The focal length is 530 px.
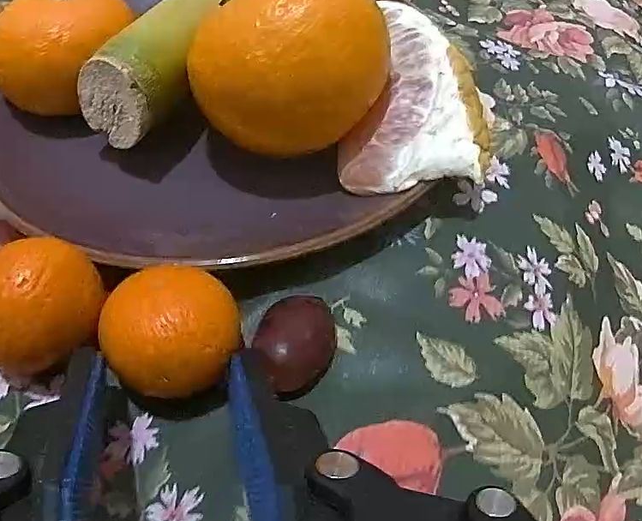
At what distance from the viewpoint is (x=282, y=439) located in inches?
3.46

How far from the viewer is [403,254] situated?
0.509ft

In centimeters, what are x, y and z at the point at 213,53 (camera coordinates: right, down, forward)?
(-2.9, -5.9, 14.2)

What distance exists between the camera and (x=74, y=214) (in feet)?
0.510

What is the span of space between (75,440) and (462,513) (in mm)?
65

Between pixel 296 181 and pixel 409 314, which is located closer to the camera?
pixel 409 314

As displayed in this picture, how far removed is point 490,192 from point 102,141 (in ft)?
0.471

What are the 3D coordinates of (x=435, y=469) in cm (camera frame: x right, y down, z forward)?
(3.0, 4.9, 11.8)

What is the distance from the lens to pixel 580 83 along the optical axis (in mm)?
231

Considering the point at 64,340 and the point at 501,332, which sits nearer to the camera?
the point at 64,340

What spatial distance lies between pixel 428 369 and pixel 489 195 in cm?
6.8

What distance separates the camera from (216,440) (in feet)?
0.387

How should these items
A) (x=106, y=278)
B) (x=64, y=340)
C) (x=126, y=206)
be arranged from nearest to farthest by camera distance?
1. (x=64, y=340)
2. (x=106, y=278)
3. (x=126, y=206)

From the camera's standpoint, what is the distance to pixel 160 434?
0.388ft

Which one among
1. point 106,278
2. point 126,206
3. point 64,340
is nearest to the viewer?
point 64,340

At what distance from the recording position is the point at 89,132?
189 millimetres

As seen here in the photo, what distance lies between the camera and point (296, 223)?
0.503 feet

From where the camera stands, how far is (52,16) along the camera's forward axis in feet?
0.534

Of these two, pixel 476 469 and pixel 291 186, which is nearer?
pixel 476 469

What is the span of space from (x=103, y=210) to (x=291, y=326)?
0.080 meters

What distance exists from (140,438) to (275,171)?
97mm

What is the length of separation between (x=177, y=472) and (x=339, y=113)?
0.341 ft

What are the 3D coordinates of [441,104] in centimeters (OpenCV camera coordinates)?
(3.9, -4.6, 15.6)
